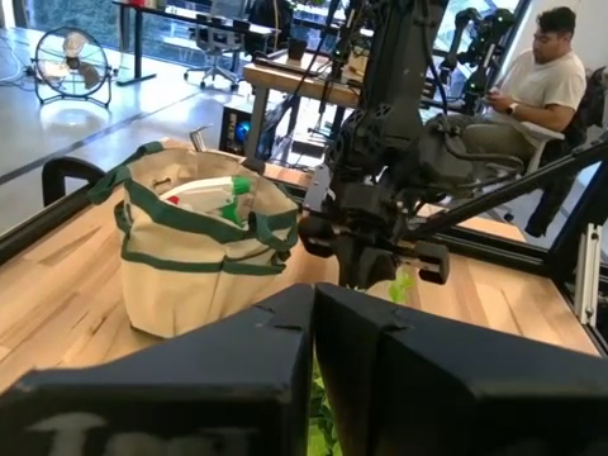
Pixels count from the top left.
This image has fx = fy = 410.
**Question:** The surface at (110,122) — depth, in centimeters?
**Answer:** 338.4 cm

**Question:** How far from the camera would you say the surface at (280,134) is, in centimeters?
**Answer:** 295.5 cm

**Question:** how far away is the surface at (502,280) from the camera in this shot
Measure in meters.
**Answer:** 0.657 m

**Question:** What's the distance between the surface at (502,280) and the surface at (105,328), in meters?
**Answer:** 0.570 m

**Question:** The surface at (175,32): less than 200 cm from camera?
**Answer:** No

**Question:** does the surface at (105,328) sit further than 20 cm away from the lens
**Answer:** Yes

